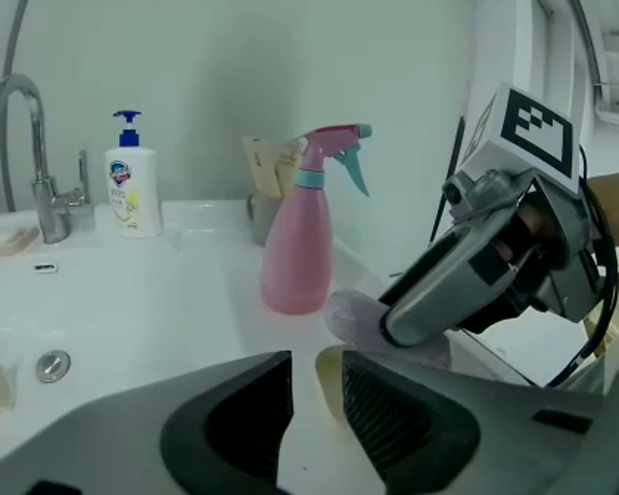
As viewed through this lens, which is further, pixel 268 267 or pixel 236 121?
pixel 236 121

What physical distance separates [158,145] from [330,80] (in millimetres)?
482

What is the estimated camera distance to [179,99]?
42.3cm

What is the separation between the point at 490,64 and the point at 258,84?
1015mm

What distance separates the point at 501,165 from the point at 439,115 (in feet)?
2.798

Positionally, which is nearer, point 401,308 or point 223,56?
point 401,308

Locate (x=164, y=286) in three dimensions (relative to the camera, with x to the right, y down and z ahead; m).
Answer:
(-0.185, 0.050, 0.256)

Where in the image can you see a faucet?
(49, 209)

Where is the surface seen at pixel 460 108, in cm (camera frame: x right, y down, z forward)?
(63.7, -59.1, 73.3)

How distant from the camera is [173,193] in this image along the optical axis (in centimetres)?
50.6

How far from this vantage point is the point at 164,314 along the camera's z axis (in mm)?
217

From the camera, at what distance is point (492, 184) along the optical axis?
114 mm

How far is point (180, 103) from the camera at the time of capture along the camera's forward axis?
42.9cm

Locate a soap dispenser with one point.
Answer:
(133, 177)

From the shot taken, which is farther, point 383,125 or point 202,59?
point 383,125

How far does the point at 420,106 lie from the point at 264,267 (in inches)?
31.97

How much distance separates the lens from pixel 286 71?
0.481 meters

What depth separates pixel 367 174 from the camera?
70.5 cm

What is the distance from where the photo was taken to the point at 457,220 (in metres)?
0.168
